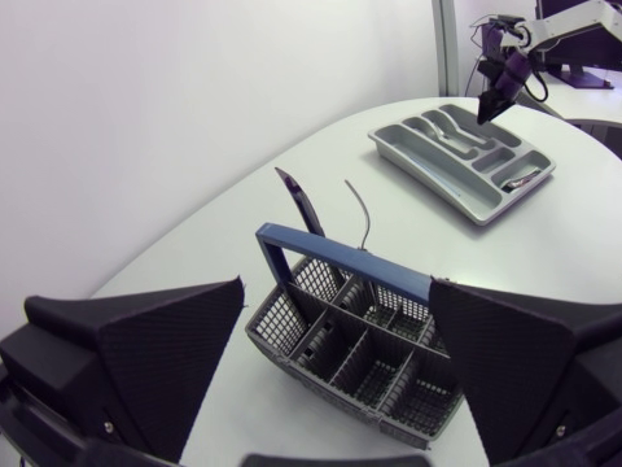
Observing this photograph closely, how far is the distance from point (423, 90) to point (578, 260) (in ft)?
3.45

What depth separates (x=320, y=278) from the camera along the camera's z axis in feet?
1.26

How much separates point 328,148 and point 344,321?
56.2cm

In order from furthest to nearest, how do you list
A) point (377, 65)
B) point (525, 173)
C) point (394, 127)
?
1. point (377, 65)
2. point (394, 127)
3. point (525, 173)

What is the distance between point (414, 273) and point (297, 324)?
231 millimetres

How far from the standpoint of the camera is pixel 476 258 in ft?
1.35

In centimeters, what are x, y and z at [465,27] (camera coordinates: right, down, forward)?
(77.1, -103.6, 106.5)

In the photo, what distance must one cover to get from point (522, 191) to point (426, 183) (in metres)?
0.19

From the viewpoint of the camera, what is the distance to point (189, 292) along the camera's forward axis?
0.07m

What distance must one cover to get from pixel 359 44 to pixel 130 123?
29.10 inches

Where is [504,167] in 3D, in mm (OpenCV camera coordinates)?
(382, -125, 480)

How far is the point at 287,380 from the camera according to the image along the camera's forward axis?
1.193 ft

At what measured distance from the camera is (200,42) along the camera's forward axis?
0.54 meters

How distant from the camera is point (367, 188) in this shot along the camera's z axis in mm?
601

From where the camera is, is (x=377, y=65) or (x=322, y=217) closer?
(x=322, y=217)

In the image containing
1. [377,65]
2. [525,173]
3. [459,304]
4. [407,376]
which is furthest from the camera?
[377,65]

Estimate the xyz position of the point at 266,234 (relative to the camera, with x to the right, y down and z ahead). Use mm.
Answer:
(-39, 1, 255)

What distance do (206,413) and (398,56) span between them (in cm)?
121.1

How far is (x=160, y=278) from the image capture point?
1.862ft

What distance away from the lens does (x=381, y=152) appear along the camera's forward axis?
652 millimetres

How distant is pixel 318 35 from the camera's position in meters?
0.71

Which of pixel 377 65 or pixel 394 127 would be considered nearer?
pixel 394 127

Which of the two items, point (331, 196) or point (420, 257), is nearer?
point (420, 257)
